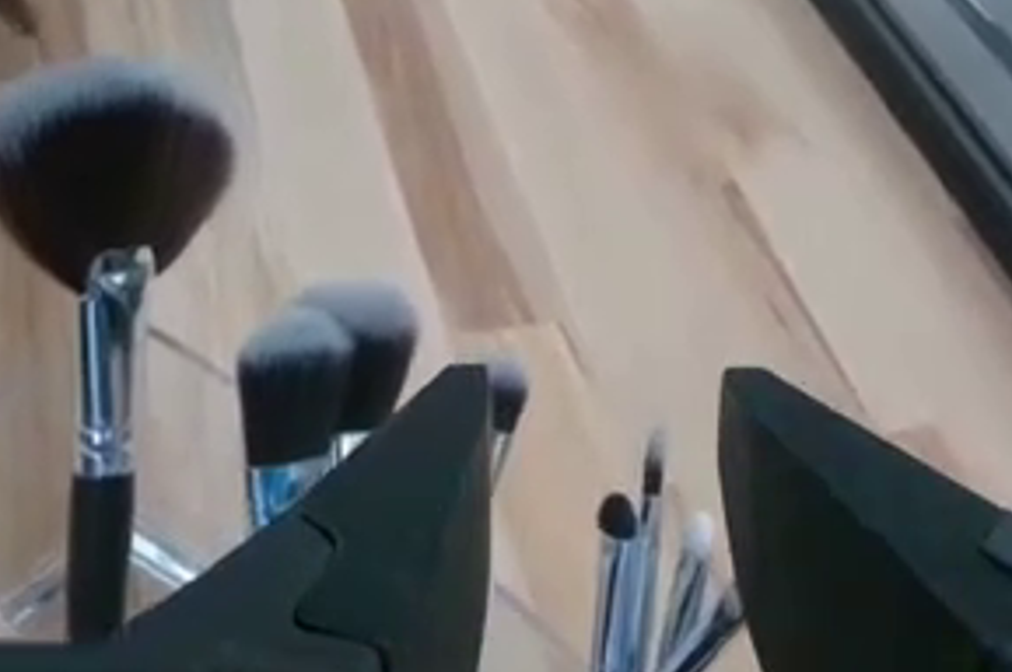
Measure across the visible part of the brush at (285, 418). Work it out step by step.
Real size ~ 1.7 cm
Opposite edges: (243, 418), (337, 418)
Size in the image = 337 - 243 = 94 px
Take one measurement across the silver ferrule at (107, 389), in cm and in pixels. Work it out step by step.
Real size ~ 4.6 cm
Opposite edges: (100, 479), (118, 252)
Size in the image = sqrt((118 - 100)**2 + (479 - 252)**2) = 228 px
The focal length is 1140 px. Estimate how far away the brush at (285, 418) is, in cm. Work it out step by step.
Depth = focal length * real size / size in the image = 1140 * 1.7 / 94 = 20.6 cm
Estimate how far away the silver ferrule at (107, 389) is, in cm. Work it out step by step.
Depth = focal length * real size / size in the image = 1140 * 4.6 / 228 = 23.0 cm
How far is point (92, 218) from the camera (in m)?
0.213
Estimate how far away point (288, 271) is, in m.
0.355
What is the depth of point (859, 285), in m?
0.412
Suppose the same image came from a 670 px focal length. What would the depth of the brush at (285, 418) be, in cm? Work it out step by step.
Depth = focal length * real size / size in the image = 670 * 1.7 / 94 = 12.1 cm
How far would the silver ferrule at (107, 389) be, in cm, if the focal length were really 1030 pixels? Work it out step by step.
Depth = focal length * real size / size in the image = 1030 * 4.6 / 228 = 20.8 cm
